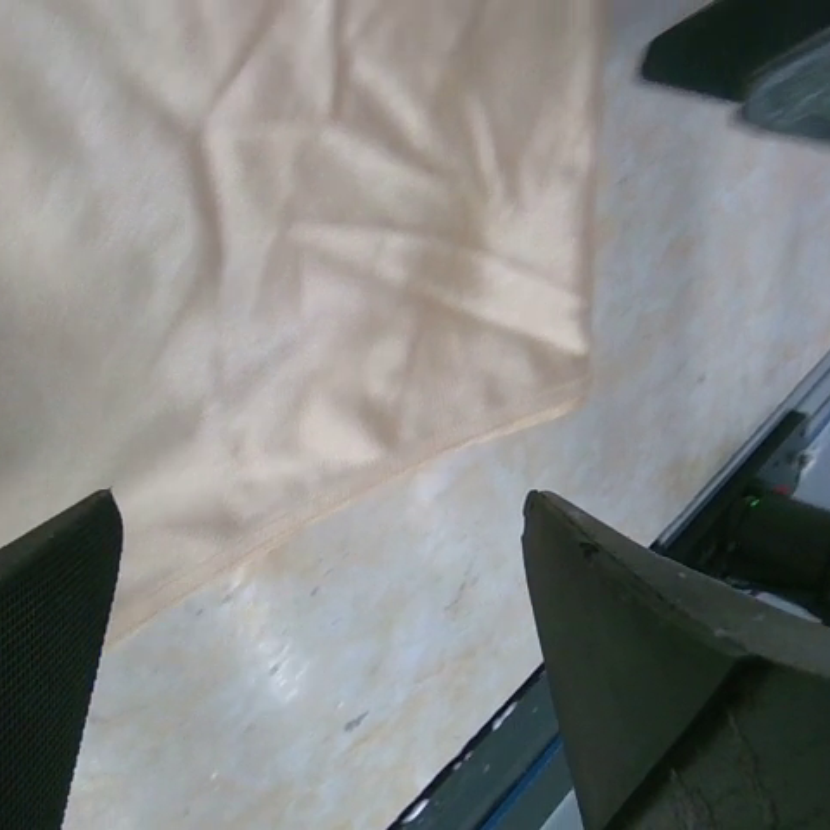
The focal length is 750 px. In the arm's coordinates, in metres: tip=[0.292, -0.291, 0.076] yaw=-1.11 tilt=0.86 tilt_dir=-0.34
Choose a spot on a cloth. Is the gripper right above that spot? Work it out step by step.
Cloth: at (144, 249)
Going straight down, the gripper lands at: (174, 435)
Error right in the picture ≈ -0.007 m
Error up in the picture ≈ 0.047 m
Picture right, in the arm's axes = (cos(yaw), sin(yaw)) = (cos(-1.11), sin(-1.11)) = (0.445, -0.896)
Picture up, in the arm's axes = (-sin(yaw), cos(yaw)) = (0.896, 0.445)
Move = error right * picture right + error up * picture up = -0.007 * (0.445, -0.896) + 0.047 * (0.896, 0.445) = (0.039, 0.027) m
New position = tip + move = (0.292, -0.291) + (0.039, 0.027) = (0.331, -0.264) m
Distance to move = sqrt(0.039^2 + 0.027^2) = 0.047 m
Lined up (within 0.02 m)? 0.047 >= 0.02, so no
